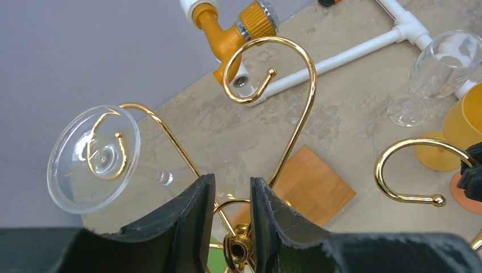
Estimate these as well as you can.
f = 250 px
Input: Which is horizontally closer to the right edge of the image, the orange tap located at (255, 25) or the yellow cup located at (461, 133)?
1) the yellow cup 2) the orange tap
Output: 1
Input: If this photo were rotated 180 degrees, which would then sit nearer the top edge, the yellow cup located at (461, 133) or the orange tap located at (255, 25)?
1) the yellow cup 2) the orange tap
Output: 1
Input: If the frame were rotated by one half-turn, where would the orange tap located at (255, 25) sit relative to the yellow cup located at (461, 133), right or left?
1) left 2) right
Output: 2
